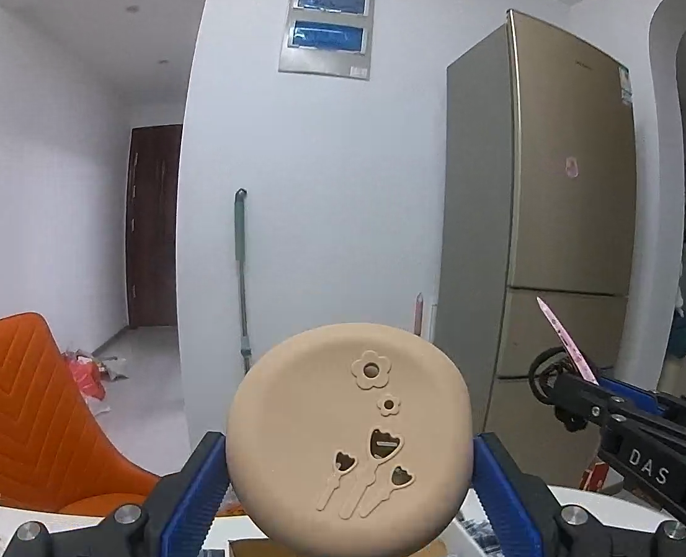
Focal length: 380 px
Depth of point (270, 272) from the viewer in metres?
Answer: About 1.31 m.
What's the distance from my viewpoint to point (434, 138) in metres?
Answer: About 1.35 m.
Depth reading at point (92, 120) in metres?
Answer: About 2.55 m.
